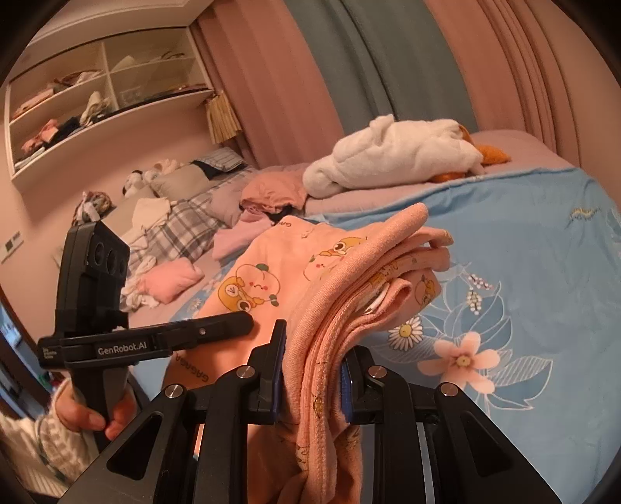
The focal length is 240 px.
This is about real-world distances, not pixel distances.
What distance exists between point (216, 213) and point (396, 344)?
0.97m

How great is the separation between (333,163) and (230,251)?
0.43 metres

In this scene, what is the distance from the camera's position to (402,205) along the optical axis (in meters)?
0.54

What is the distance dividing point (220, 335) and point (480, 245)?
0.45 metres

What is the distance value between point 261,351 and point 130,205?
1.28 m

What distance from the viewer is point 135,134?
103.9 cm

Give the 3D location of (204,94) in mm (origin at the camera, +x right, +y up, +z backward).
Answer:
(-721, 1184, -1211)

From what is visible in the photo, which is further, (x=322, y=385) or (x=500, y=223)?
(x=500, y=223)

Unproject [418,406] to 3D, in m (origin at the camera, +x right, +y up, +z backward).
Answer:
(0.036, -0.047, -0.064)

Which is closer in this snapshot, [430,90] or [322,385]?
[322,385]

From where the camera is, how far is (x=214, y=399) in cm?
6.2

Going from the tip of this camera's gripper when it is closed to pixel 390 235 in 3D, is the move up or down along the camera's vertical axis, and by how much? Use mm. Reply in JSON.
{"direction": "up", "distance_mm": 49}

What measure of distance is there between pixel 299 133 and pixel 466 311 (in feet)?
4.27

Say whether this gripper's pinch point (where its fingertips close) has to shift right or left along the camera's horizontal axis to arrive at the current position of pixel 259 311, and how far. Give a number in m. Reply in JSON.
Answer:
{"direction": "left", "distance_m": 0.036}

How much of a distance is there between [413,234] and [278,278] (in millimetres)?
103

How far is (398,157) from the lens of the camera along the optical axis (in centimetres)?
53.2

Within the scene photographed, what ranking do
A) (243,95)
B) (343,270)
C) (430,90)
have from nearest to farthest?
(343,270)
(430,90)
(243,95)

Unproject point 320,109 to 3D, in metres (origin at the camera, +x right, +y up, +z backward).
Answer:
(0.057, 0.840, -1.081)

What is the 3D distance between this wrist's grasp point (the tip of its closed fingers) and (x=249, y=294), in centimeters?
6.1

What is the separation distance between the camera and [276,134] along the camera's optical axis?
1.32 m

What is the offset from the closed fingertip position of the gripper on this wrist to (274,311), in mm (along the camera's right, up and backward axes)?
(-25, 5, -32)

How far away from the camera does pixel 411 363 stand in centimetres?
24.3

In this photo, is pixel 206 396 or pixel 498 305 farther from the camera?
pixel 498 305

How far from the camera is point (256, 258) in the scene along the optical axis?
18.4cm

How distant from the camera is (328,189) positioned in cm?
72.3

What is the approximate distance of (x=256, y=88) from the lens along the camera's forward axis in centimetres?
116.5

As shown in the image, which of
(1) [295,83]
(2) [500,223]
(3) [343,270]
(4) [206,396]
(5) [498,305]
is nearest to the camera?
(4) [206,396]
